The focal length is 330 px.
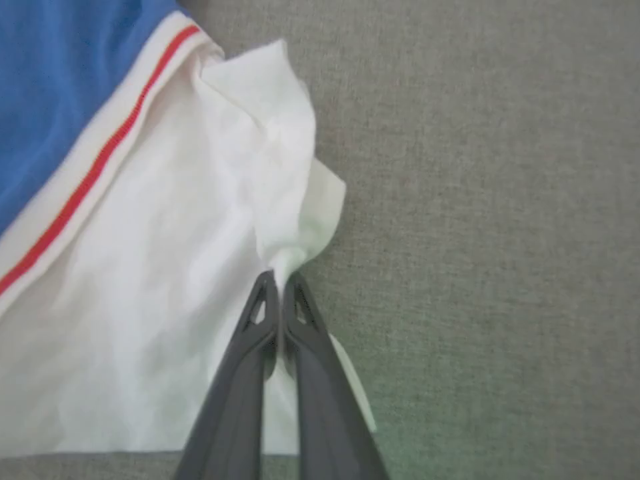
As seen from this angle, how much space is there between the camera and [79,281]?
9.9 centimetres

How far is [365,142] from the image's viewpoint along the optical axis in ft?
0.42

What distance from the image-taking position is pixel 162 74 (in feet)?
0.35

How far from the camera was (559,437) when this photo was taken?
0.357 feet

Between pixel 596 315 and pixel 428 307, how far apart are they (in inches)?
2.27

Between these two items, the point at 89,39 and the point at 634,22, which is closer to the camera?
the point at 89,39

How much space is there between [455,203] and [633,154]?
0.261ft

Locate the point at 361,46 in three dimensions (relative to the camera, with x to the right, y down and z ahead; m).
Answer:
(0.017, -0.083, 0.142)

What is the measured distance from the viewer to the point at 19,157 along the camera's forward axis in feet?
0.33

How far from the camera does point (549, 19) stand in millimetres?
158

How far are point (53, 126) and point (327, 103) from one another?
0.10 meters

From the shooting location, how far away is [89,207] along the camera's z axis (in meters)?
0.10

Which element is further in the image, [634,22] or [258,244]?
[634,22]

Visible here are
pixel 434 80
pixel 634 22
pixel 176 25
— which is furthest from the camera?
pixel 634 22

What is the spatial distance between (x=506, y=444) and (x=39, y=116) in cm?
18.8

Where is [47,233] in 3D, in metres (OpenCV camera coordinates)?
(-0.089, -0.002, 0.096)

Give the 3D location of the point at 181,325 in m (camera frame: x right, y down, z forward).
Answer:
(-0.043, 0.026, 0.098)

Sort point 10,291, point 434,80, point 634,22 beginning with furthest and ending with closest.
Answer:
1. point 634,22
2. point 434,80
3. point 10,291

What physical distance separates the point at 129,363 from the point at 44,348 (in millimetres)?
27

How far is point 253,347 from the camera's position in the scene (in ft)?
0.23

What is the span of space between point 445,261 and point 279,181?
63 millimetres

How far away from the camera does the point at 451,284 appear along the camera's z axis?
11.6cm

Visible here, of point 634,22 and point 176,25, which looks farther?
point 634,22
